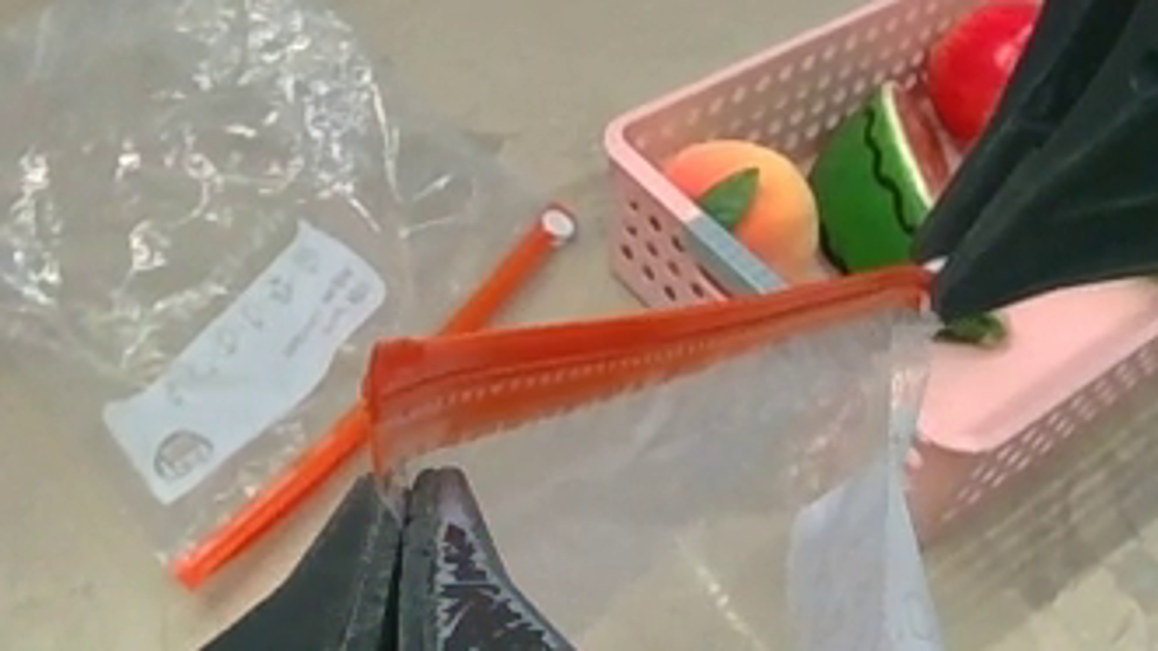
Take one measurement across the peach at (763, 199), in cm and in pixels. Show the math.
True size ≈ 6.7 cm
Edge pixels: (698, 144), (818, 246)
Size in pixels = √((818 − 698)² + (246 − 144)²) = 157 px
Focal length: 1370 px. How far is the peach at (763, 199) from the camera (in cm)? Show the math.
Distance = focal length × true size / size in pixels = 1370 × 6.7 / 157 = 58.5 cm
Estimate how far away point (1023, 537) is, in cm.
54.7
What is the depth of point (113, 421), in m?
0.558
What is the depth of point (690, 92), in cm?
60.2
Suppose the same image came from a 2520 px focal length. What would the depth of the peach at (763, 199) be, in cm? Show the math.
Distance = focal length × true size / size in pixels = 2520 × 6.7 / 157 = 107.5 cm
